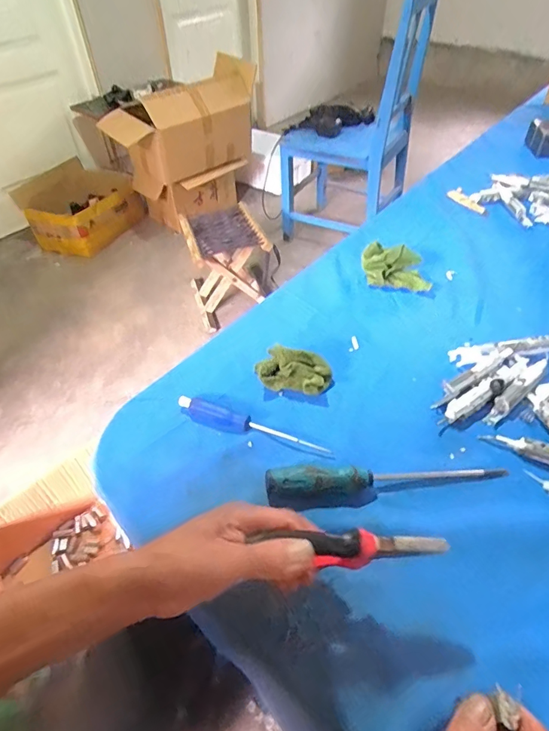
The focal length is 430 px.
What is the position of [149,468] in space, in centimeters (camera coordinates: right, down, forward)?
(-13.8, 11.5, 48.0)

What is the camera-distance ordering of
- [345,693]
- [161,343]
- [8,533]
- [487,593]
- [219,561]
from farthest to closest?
[161,343] → [8,533] → [487,593] → [345,693] → [219,561]

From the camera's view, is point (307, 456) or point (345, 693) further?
point (307, 456)

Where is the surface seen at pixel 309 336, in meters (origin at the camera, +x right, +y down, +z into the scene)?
(0.049, -0.041, 0.610)

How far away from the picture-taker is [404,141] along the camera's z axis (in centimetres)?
174.3

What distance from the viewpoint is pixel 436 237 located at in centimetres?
77.3

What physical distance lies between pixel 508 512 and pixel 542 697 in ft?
0.48

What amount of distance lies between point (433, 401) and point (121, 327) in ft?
4.44

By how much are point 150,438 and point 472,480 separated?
1.170 ft

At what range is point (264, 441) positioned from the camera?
49.4 centimetres

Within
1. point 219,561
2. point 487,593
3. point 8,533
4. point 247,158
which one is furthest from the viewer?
point 247,158

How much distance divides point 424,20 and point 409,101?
24.7 cm

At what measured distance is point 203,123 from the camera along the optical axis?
1.77 m

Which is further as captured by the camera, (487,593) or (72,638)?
(487,593)

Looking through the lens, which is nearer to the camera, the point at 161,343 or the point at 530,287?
the point at 530,287

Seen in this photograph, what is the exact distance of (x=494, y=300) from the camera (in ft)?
2.17

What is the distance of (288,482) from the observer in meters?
0.43

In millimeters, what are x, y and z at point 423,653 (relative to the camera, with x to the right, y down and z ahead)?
(121, 234, 351)

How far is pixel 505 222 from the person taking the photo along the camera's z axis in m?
0.81

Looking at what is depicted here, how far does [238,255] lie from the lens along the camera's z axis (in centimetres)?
154.3

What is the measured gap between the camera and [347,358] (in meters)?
0.58

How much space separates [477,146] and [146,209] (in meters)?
1.54

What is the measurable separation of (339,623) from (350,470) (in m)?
0.14
